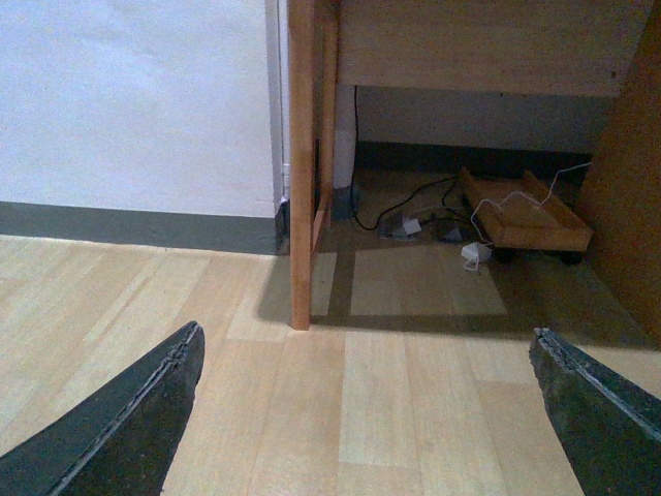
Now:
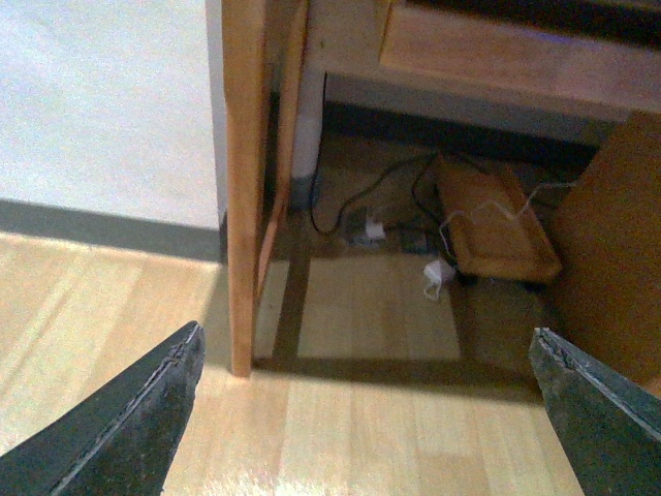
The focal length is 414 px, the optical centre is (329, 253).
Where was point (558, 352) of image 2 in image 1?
on the gripper
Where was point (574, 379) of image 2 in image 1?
on the gripper
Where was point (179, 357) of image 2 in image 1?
on the gripper
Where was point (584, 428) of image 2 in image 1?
on the gripper
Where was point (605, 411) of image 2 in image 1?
on the gripper
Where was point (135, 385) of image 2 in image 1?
on the gripper
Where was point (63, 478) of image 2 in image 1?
on the gripper
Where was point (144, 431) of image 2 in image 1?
on the gripper
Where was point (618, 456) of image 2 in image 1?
on the gripper
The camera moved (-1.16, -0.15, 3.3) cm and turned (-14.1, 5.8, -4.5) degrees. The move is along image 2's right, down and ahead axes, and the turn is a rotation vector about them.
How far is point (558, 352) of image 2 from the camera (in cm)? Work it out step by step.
In image 1: it moves with the camera, so can't triangulate
Depth by eye ≈ 9.1 cm
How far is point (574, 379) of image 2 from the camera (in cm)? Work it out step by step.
In image 1: it moves with the camera, so can't triangulate
Depth by eye ≈ 8.5 cm
